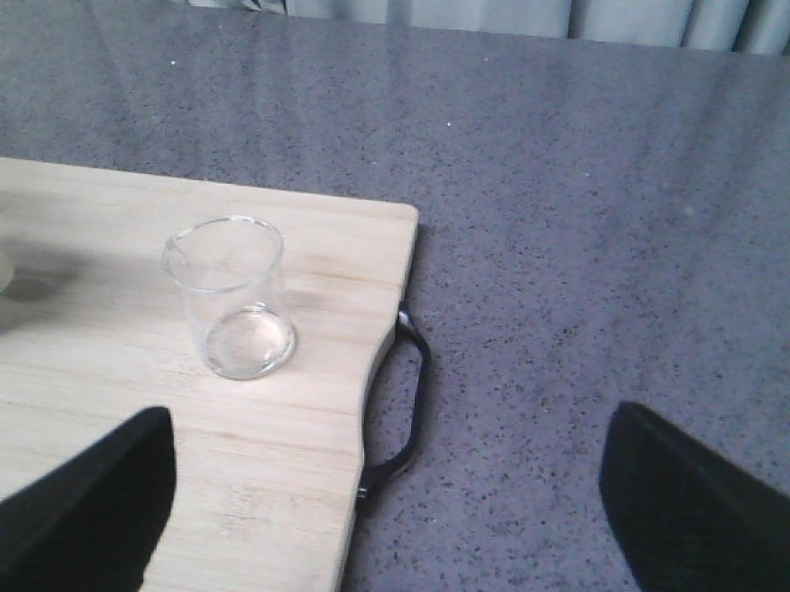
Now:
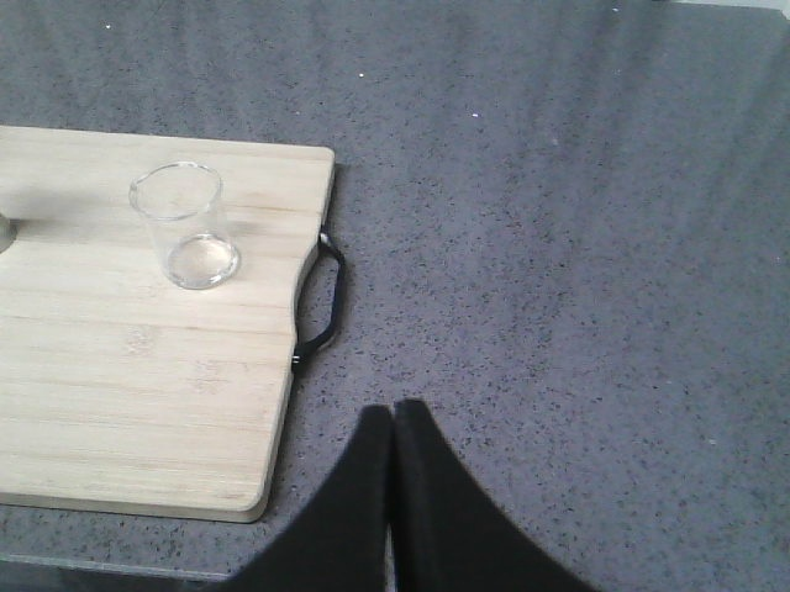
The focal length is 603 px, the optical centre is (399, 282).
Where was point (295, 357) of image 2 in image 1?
[361, 489]
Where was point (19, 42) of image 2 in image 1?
[76, 74]
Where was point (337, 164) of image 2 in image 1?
[420, 225]
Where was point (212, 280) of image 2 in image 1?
[260, 369]
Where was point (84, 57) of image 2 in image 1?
[144, 93]
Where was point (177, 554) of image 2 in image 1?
out of view
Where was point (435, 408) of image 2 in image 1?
[556, 585]
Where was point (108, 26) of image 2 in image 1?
[172, 62]
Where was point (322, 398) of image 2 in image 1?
[394, 553]
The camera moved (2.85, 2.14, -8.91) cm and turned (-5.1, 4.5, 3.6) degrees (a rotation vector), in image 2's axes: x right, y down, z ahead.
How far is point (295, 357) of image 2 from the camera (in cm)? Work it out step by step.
Same point in image 1: (361, 489)
Lens distortion: small
Corrected for the turn = (361, 489) rotated by (5.1, -4.5, -3.6) degrees = (326, 435)
Parallax in y = 435 - 357 = 78 px
Pixels from centre = 435 - 282 = 153 px
Depth = (focal length * move down - pixels from centre * move ahead) / parallax = (603 * 2.14 - 153 * (-8.91)) / 78 = (1290.42 - (-1363.23)) / 78 = 2653.65 / 78 = 34.0 cm
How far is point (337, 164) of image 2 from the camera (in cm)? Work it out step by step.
Same point in image 1: (420, 225)
Lens distortion: small
Corrected for the turn = (420, 225) rotated by (5.1, -4.5, -3.6) degrees = (367, 170)
Parallax in x = 367 - 337 = 30 px
Pixels from centre = 367 - 399 = -32 px
Depth = (focal length * move right - pixels from centre * move ahead) / parallax = (603 * 2.85 - (-32) * (-8.91)) / 30 = (1718.55 - 285.12) / 30 = 1433.43 / 30 = 47.8 cm
